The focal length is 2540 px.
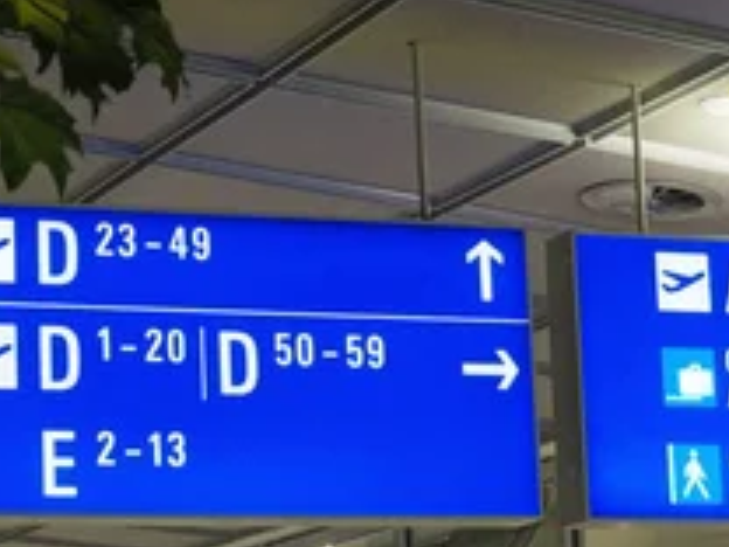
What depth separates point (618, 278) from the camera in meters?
6.47

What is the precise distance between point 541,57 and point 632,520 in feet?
4.79

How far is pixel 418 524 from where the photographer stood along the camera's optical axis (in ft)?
20.6

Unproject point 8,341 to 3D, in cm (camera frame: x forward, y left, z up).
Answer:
(606, 85, -16)

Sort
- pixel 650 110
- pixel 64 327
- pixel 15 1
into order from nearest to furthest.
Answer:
pixel 15 1, pixel 64 327, pixel 650 110

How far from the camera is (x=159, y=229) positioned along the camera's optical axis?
6278mm

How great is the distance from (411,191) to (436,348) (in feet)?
7.21

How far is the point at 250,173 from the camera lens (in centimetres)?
832

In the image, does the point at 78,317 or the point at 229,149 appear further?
the point at 229,149

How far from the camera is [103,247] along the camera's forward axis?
6.21 m

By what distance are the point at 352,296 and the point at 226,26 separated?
0.96 meters

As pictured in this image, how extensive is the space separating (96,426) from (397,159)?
7.63 feet

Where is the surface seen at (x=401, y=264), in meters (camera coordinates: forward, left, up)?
(6.39, -0.09, 0.02)

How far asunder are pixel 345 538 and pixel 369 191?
7280mm

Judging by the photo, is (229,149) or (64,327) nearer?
(64,327)

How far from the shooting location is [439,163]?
8116 millimetres

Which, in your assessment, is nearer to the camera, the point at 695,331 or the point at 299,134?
the point at 695,331

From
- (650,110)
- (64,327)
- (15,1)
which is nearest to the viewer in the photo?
(15,1)

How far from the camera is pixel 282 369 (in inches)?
245

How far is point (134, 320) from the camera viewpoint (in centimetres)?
616

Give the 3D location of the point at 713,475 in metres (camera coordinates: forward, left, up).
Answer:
(6.41, -0.88, -0.51)

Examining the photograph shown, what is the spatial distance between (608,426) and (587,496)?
187 millimetres

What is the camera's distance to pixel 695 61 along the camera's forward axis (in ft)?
23.3
